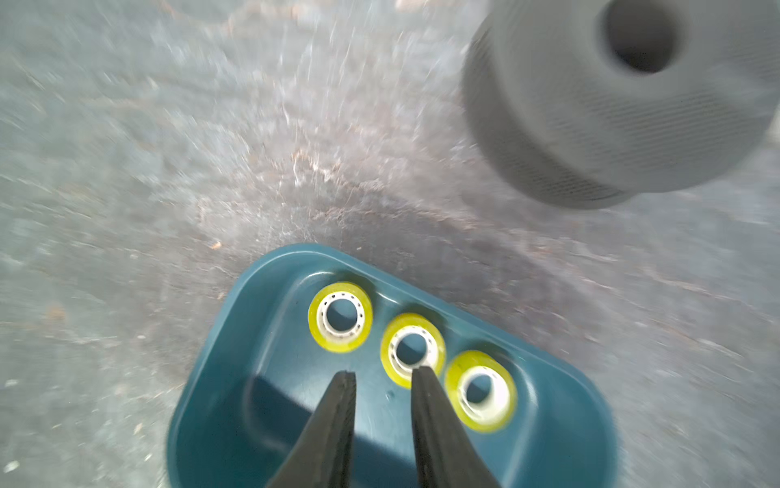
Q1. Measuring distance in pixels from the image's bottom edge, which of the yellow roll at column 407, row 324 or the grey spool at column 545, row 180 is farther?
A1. the grey spool

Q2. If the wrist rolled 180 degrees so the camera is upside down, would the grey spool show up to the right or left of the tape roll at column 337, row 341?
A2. left

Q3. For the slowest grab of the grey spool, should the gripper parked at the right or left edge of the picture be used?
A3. left

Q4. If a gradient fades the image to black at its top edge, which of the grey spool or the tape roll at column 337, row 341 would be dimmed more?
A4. the grey spool

